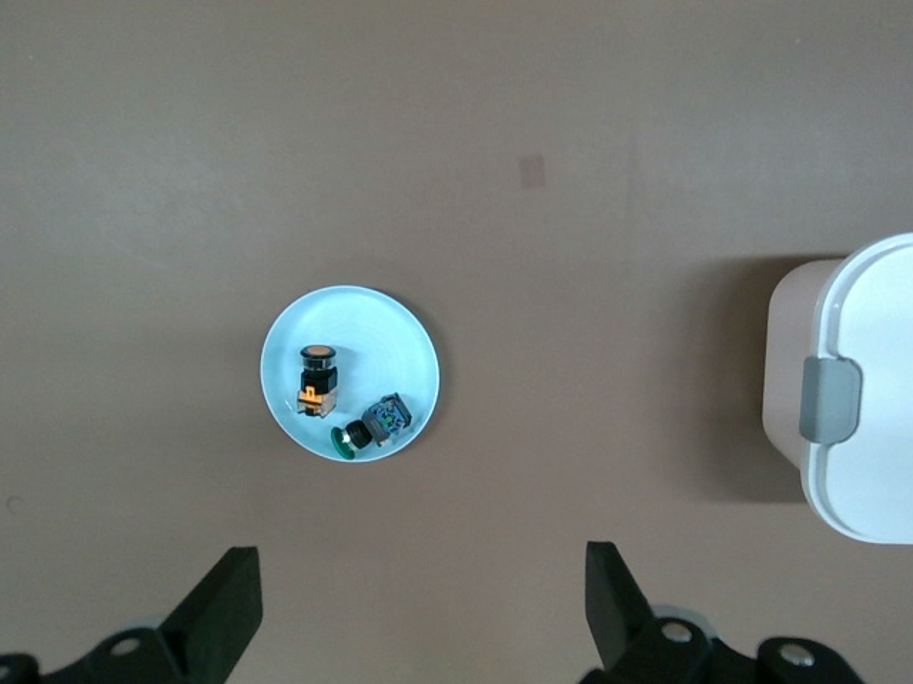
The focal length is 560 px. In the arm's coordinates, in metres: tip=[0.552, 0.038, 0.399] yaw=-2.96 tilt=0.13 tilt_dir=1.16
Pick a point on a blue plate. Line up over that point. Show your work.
Blue plate: pixel (385, 349)
Going straight down, the gripper lands at: (479, 332)
Offset right in the image ≈ -0.097 m
Offset up in the image ≈ -0.017 m
Image right, in the arm's axes = (cos(yaw), sin(yaw)) = (cos(-2.96), sin(-2.96)) = (-0.984, -0.181)
Image up, in the arm's axes = (-sin(yaw), cos(yaw)) = (0.181, -0.984)
Move = offset right × image right + offset up × image up = -0.097 × (-0.984, -0.181) + (-0.017) × (0.181, -0.984) = (0.092, 0.034) m
Target = tip + move = (0.552, 0.038) + (0.092, 0.034) = (0.644, 0.072) m
Distance to move = √(0.092² + 0.034²) = 0.098 m
Lined up to begin with (within 0.02 m)? 0.098 ≥ 0.02, so no
